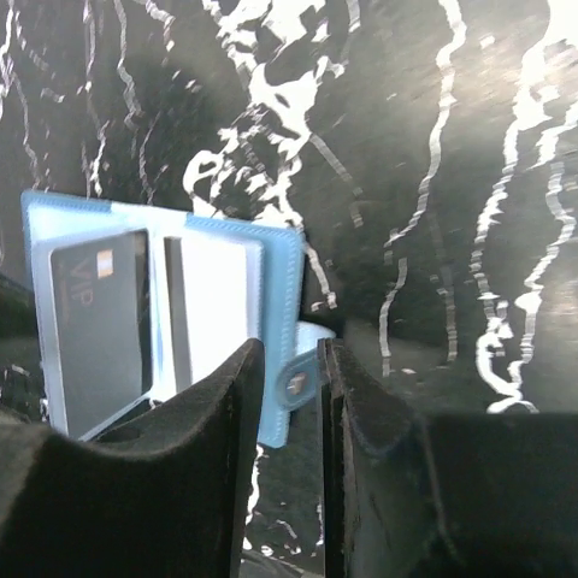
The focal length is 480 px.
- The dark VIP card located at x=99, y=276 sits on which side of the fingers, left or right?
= left
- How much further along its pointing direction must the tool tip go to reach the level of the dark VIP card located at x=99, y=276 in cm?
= 5.3
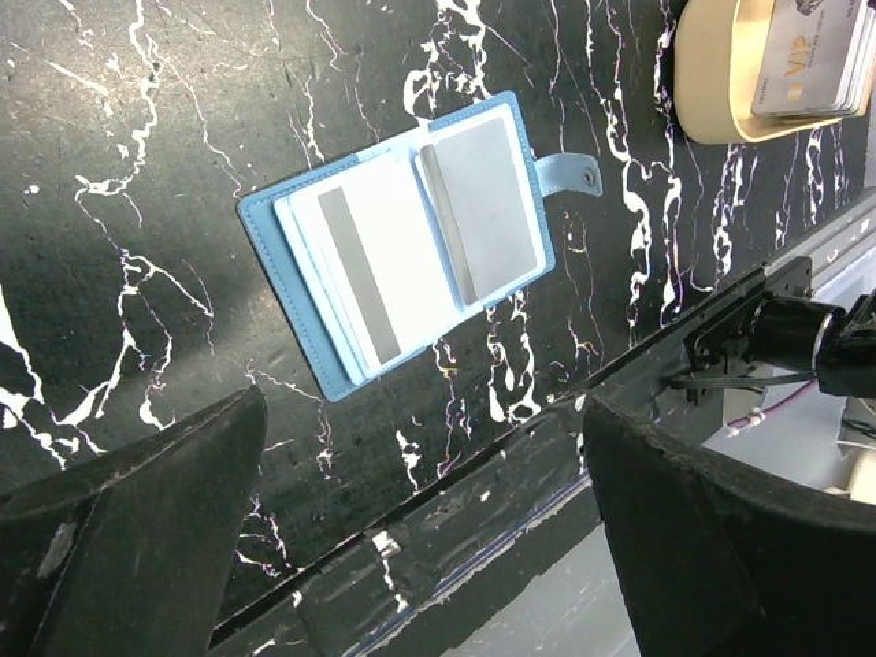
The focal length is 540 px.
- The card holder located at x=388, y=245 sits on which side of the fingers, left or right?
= left
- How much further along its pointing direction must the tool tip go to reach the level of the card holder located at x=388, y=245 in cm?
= 11.1
